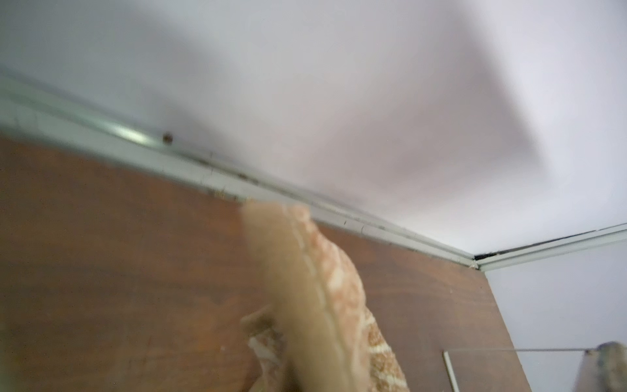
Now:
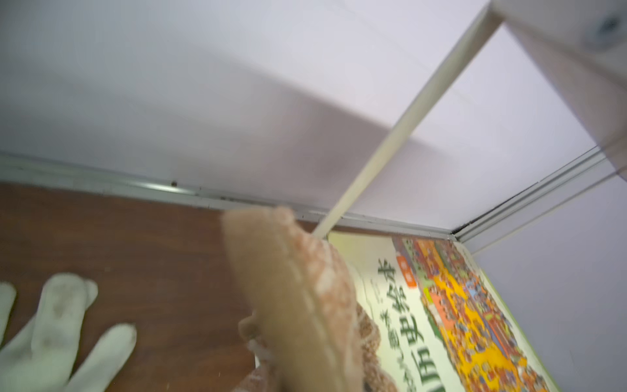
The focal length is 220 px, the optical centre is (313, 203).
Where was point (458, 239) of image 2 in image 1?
[479, 267]
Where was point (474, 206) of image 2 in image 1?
[515, 238]
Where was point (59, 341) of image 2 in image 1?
out of view
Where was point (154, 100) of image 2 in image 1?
out of view
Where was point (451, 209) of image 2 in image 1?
[492, 237]
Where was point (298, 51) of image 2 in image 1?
out of view
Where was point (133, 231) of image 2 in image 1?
[75, 226]
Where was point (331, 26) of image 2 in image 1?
out of view
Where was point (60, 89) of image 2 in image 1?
out of view
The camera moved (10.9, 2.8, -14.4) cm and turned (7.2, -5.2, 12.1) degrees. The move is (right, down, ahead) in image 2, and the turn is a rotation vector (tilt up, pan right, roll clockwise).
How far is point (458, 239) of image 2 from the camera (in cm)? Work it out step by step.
Match in image 1: (479, 267)
Lens distortion: small
Without the rotation = (479, 267) rotated by (-7.2, 5.2, -12.1) degrees = (534, 261)
Disparity in x = 534 - 458 = 76 px
Pixels from centre = 534 - 313 = 221 px
Depth = (focal length · move right - pixels from centre · move ahead) / disparity = (220 · 10.9 - 221 · (-14.4)) / 76 = (2398 - (-3182.4)) / 76 = 5580.4 / 76 = 73.4 cm
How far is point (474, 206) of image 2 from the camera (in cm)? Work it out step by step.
Match in image 1: (515, 238)
Lens distortion: small
Without the rotation = (515, 238) rotated by (-7.2, 5.2, -12.1) degrees = (566, 221)
Disparity in x = 566 - 474 = 92 px
Pixels from centre = 566 - 313 = 253 px
Depth = (focal length · move right - pixels from centre · move ahead) / disparity = (220 · 10.9 - 253 · (-14.4)) / 92 = (2398 - (-3643.2)) / 92 = 6041.2 / 92 = 65.7 cm
